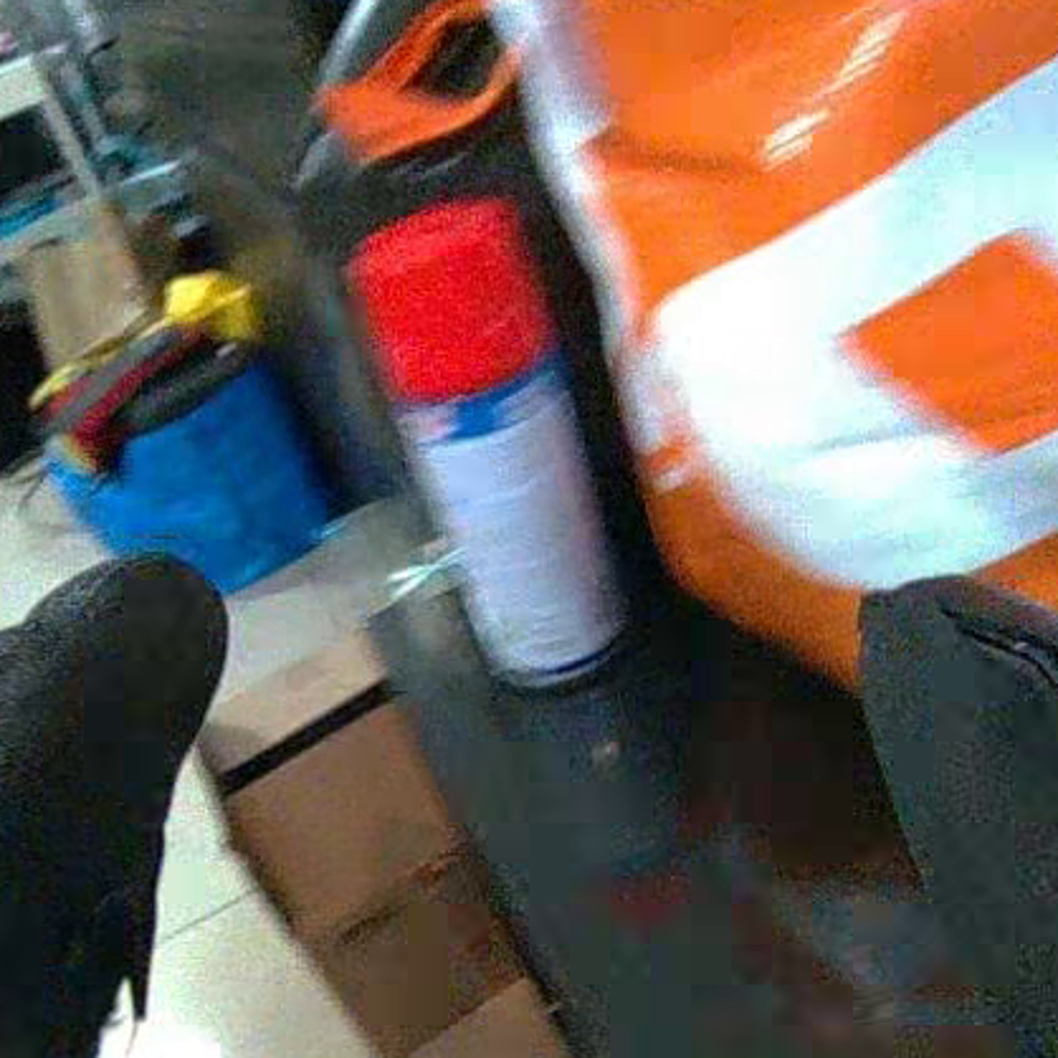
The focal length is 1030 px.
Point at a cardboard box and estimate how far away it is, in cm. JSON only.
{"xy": [350, 841], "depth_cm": 83.1}
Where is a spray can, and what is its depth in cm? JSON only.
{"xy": [444, 279], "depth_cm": 32.8}
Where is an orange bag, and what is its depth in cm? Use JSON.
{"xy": [907, 196], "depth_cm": 24.4}
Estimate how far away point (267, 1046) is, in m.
0.94
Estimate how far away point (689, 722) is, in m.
0.39
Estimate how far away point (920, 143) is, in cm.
23.8
